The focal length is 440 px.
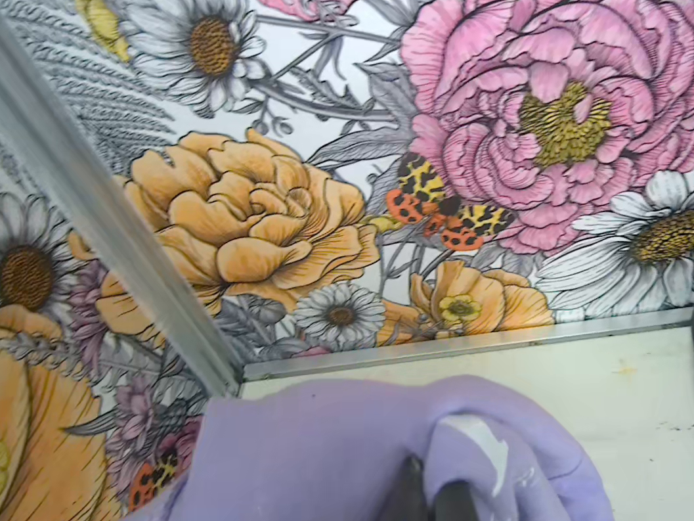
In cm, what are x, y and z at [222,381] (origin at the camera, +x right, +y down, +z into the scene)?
(-17.4, 16.4, 71.7)

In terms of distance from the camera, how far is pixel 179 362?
2.129 ft

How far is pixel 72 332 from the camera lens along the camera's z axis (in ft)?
1.626

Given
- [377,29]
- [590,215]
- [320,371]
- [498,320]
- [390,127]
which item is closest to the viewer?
[377,29]

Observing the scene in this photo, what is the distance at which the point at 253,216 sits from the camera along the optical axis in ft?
1.760

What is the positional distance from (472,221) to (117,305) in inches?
16.05

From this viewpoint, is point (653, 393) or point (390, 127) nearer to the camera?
point (390, 127)

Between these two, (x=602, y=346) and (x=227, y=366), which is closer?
(x=602, y=346)

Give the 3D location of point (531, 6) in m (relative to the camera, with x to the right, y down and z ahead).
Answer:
(0.159, -0.205, 0.346)

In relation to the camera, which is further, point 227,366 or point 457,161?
point 227,366

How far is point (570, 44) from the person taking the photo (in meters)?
0.361

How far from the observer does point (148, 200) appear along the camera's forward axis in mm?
535

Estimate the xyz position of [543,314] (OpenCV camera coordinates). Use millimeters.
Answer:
(288, 73, 607)

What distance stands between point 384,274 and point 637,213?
321 mm

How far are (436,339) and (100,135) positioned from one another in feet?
1.547

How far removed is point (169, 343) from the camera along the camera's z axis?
0.634 meters

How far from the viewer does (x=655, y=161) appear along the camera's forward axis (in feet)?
1.391

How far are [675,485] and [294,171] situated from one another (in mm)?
519

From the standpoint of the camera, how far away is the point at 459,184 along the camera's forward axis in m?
0.474

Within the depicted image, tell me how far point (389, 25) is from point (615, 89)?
0.741 feet

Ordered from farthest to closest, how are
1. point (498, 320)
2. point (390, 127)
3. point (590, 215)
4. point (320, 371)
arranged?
point (320, 371) > point (498, 320) > point (590, 215) > point (390, 127)

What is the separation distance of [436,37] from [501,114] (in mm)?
97

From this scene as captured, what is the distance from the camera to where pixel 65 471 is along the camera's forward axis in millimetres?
477
